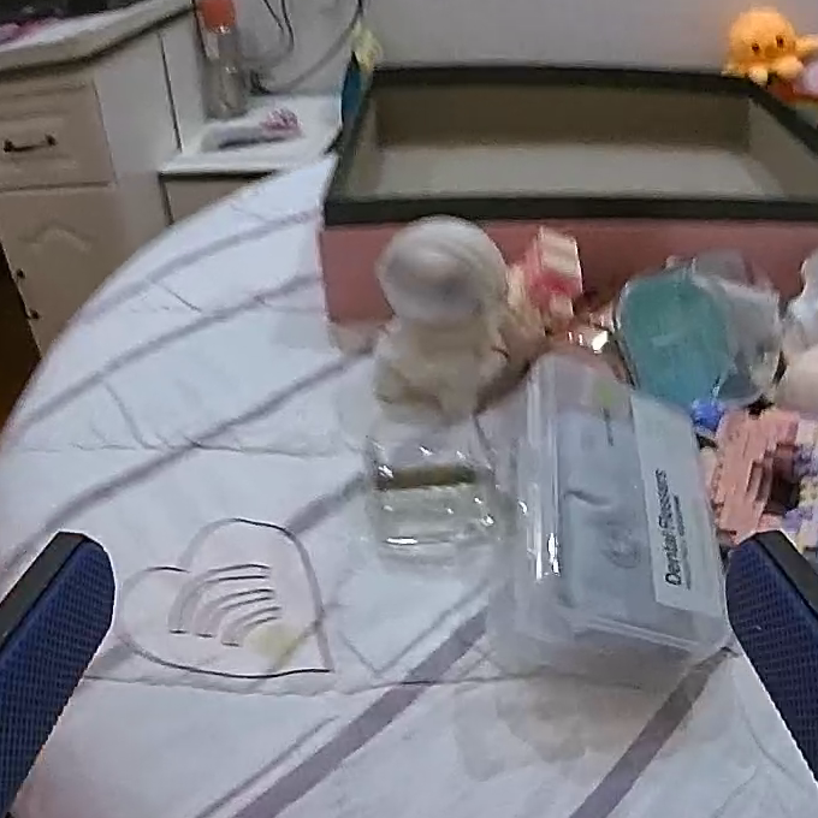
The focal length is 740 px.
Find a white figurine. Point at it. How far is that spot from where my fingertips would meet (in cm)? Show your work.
Where the fingertips would meet: pixel (411, 517), depth ≈ 13.1 cm
White figurine: pixel (440, 273), depth ≈ 27.4 cm
Ahead = object depth - fingertip depth = 27.4 - 13.1 = 14.3 cm
Right of the fingertips ≈ 1.1 cm
Down from the fingertips ≈ -5.3 cm
Distance = √(ahead² + right² + down²) = √(14.3² + 1.1² + (-5.3)²) = 15.3 cm
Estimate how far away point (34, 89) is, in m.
1.07
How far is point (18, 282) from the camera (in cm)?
129.5
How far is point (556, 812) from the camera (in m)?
0.15
